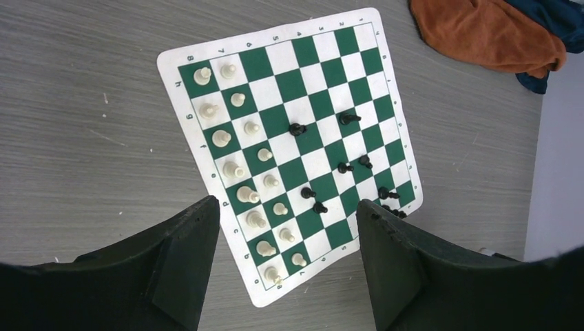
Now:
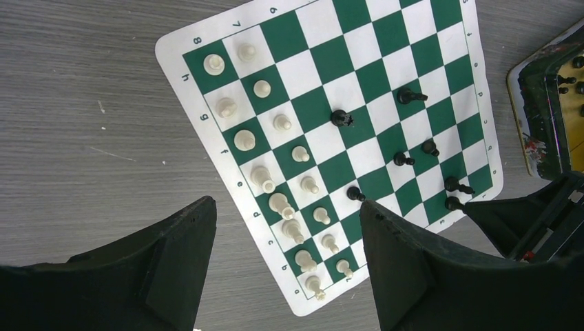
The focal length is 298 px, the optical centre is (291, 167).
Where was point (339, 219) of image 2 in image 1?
[295, 215]
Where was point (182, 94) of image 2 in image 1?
[174, 96]
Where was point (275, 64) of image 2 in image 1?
[248, 83]
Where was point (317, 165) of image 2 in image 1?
[277, 166]
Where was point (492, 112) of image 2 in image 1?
[410, 139]
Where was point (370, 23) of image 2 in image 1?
[319, 63]
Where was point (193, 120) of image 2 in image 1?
[180, 118]
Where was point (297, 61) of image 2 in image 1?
[264, 83]
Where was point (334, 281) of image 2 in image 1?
[289, 274]
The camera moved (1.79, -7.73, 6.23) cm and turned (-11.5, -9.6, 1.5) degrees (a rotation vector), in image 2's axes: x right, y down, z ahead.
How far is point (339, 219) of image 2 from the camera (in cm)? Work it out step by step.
In image 1: (295, 215)
Lens distortion: small
Without the rotation = (295, 215) rotated by (11.5, 9.6, -1.5) degrees = (346, 154)
Shift in y = 154 − 219 = -65 px
Pixels from centre = 154 − 167 = -13 px
Depth = (focal length × move down − pixels from centre × move ahead) ÷ shift = (298 × (-7.73) − (-13) × 6.23) ÷ (-65) = (-2303.54 − (-80.99)) ÷ (-65) = -2222.55 ÷ (-65) = 34.2 cm
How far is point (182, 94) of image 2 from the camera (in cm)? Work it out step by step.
In image 1: (174, 96)
Lens distortion: small
Without the rotation = (174, 96) rotated by (11.5, 9.6, -1.5) degrees = (220, 37)
Shift in y = 37 − 94 = -57 px
Pixels from centre = 37 − 167 = -130 px
Depth = (focal length × move down − pixels from centre × move ahead) ÷ shift = (298 × (-7.73) − (-130) × 6.23) ÷ (-57) = (-2303.54 − (-809.9)) ÷ (-57) = -1493.64 ÷ (-57) = 26.2 cm
